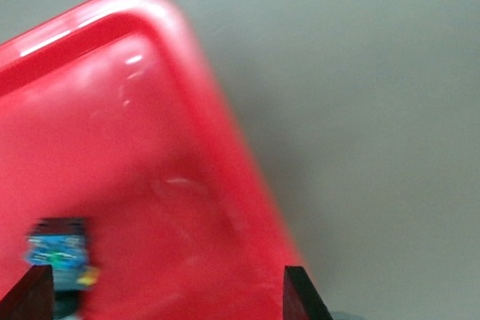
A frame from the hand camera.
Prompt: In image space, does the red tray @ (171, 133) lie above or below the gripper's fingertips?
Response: Above

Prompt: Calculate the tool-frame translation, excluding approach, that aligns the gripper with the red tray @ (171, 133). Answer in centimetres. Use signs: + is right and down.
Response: -0.6, -4.8

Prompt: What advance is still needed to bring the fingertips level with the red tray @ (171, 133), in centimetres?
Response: 11.2

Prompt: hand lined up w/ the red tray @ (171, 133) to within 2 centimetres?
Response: No

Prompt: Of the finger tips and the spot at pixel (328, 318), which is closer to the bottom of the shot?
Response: The spot at pixel (328, 318)

